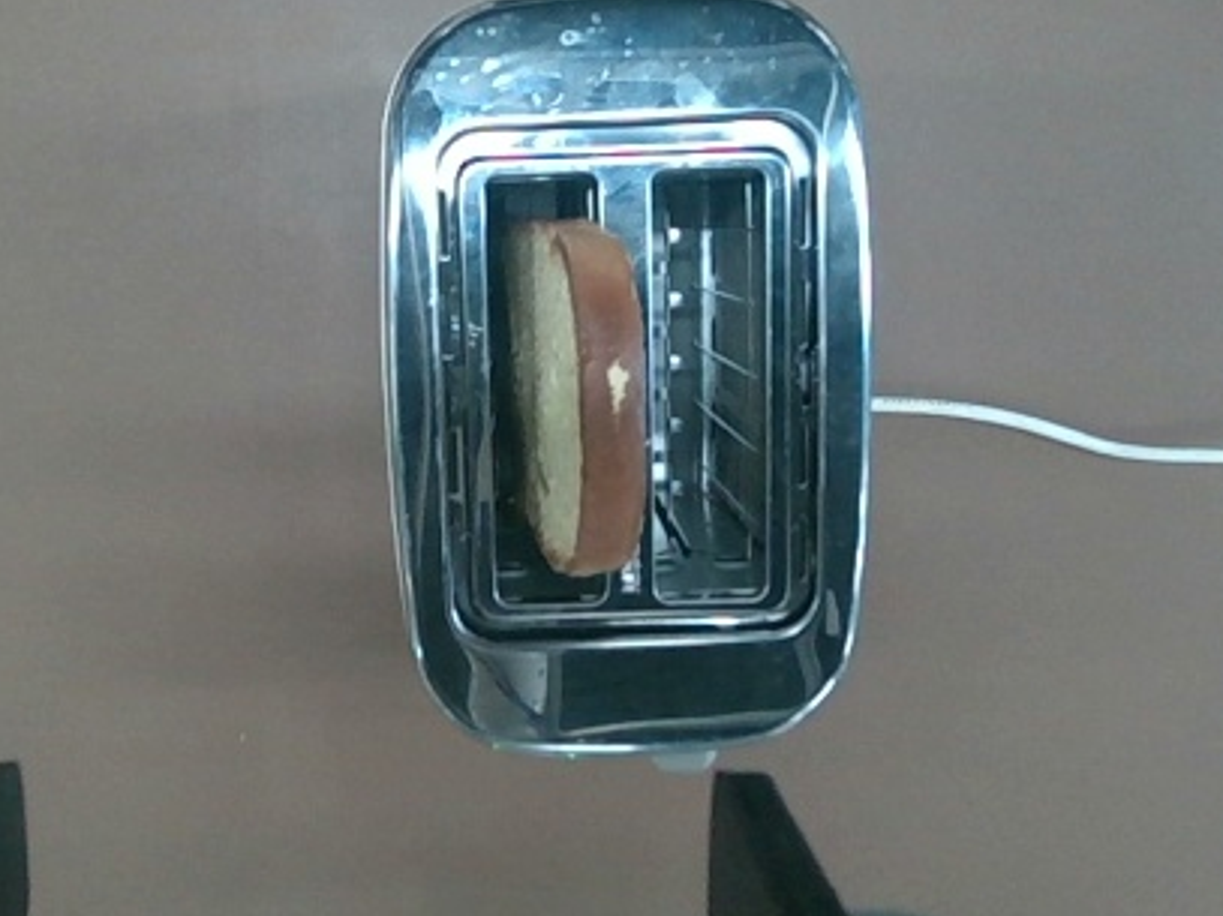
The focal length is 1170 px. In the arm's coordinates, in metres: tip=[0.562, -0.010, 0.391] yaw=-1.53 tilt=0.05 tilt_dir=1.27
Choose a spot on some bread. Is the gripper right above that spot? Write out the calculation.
Bread: pixel (581, 382)
Where the gripper would land: (447, 493)
Offset right in the picture ≈ 0.039 m
Offset up in the picture ≈ 0.041 m
Picture right, in the arm's axes = (cos(yaw), sin(yaw)) = (cos(-1.53), sin(-1.53)) = (0.041, -0.999)
Picture up, in the arm's axes = (-sin(yaw), cos(yaw)) = (0.999, 0.041)
Move = offset right × picture right + offset up × picture up = 0.039 × (0.041, -0.999) + 0.041 × (0.999, 0.041) = (0.043, -0.037) m
Goal = tip + move = (0.562, -0.010) + (0.043, -0.037) = (0.605, -0.047) m
Length of the move = √(0.043² + (-0.037)²) = 0.057 m
Lined up (within 0.02 m)? 0.057 ≥ 0.02, so no
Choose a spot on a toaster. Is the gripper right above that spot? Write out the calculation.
Toaster: pixel (680, 115)
Where the gripper would land: (447, 493)
Offset right in the picture ≈ 0.073 m
Offset up in the picture ≈ 0.118 m
Picture right, in the arm's axes = (cos(yaw), sin(yaw)) = (cos(-1.53), sin(-1.53)) = (0.041, -0.999)
Picture up, in the arm's axes = (-sin(yaw), cos(yaw)) = (0.999, 0.041)
Move = offset right × picture right + offset up × picture up = 0.073 × (0.041, -0.999) + 0.118 × (0.999, 0.041) = (0.121, -0.068) m
Goal = tip + move = (0.562, -0.010) + (0.121, -0.068) = (0.683, -0.078) m
Length of the move = √(0.121² + (-0.068)²) = 0.139 m
Lined up (within 0.02 m)? 0.139 ≥ 0.02, so no
